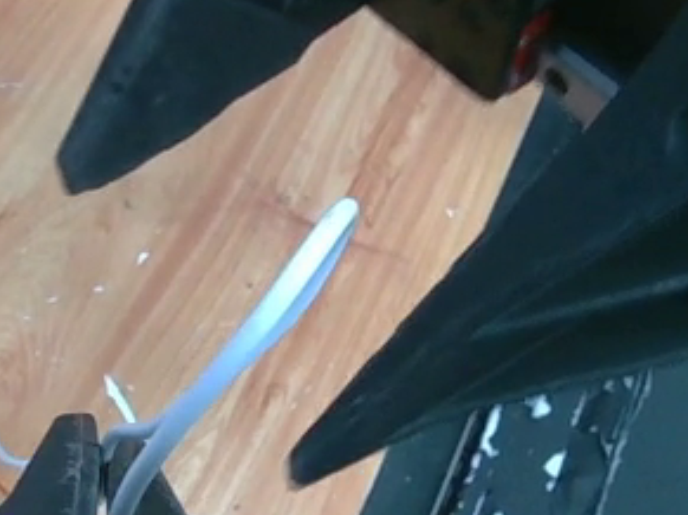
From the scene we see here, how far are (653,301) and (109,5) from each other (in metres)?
0.371

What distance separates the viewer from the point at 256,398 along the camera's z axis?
0.446 m

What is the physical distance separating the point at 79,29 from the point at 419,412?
0.365 meters

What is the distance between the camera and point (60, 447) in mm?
125

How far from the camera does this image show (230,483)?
42.5 cm

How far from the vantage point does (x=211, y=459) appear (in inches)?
16.75

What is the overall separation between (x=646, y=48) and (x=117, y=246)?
29.7cm

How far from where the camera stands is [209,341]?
44.6 centimetres

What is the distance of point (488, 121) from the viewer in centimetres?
57.0

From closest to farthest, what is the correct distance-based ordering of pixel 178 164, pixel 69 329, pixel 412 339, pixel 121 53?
pixel 412 339 → pixel 121 53 → pixel 69 329 → pixel 178 164

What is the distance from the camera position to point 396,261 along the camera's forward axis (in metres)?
0.508

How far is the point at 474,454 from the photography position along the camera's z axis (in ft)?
1.600

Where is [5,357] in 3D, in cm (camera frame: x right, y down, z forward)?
(-13.8, 4.1, 40.0)

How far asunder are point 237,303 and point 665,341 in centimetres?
29.0

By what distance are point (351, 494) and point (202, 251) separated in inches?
4.94

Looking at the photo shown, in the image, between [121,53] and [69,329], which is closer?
[121,53]

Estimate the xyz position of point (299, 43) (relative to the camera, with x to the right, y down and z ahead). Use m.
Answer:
(-0.010, -0.045, 0.220)

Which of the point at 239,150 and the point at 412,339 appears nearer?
the point at 412,339

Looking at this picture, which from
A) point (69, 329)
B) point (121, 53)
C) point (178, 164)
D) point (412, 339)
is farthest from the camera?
point (178, 164)

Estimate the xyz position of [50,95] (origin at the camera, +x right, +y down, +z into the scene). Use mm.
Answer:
(-134, -75, 458)

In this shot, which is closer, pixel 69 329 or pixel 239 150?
pixel 69 329

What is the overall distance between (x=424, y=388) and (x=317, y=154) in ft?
1.173

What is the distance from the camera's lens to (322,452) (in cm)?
16.4
